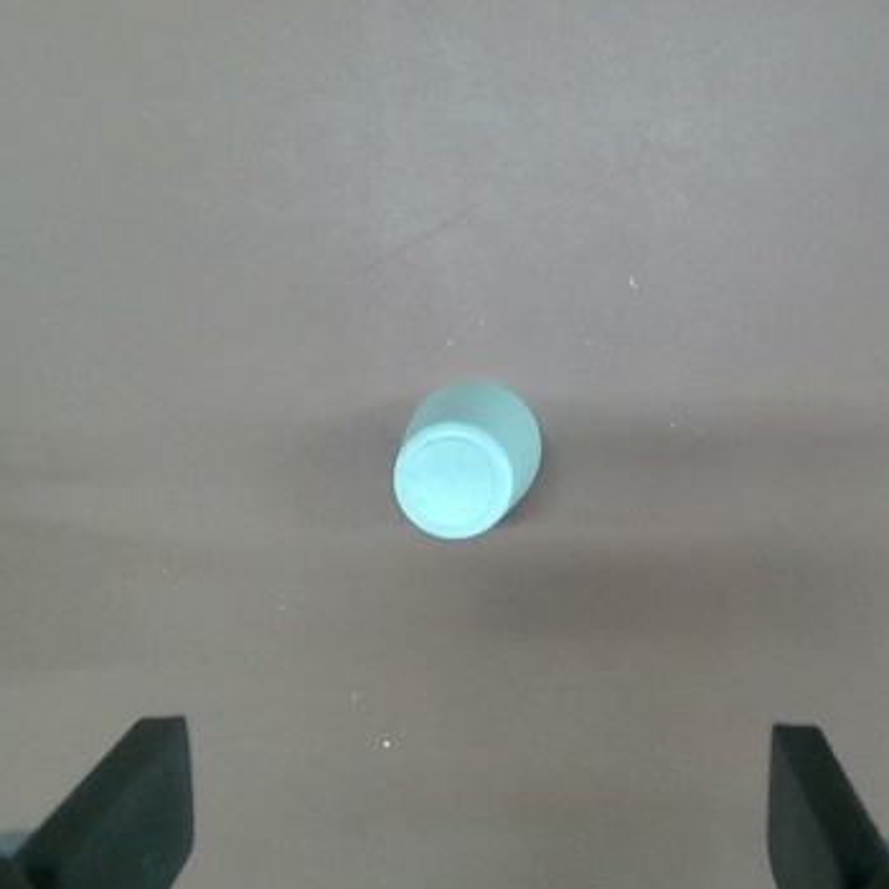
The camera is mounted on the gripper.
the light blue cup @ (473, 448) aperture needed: 6.3 centimeters
